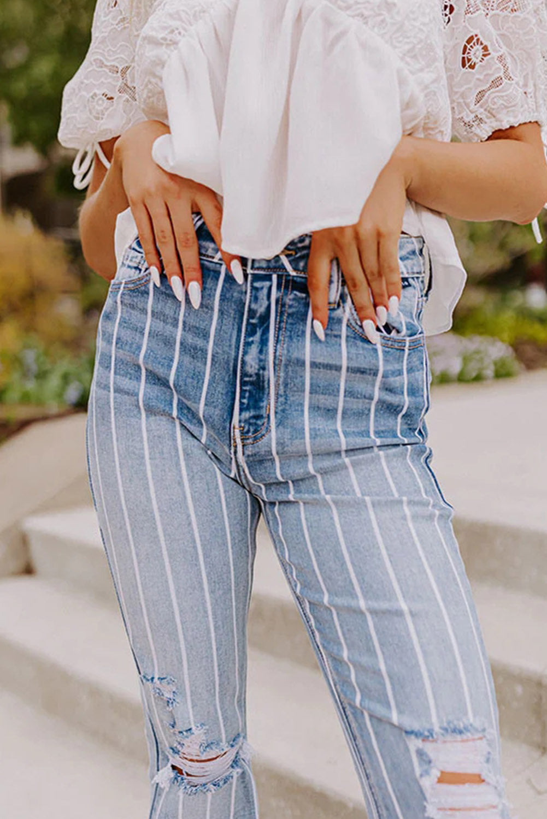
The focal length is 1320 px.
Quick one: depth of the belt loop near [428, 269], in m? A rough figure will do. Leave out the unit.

1.26

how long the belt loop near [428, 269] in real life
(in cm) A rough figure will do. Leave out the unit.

5

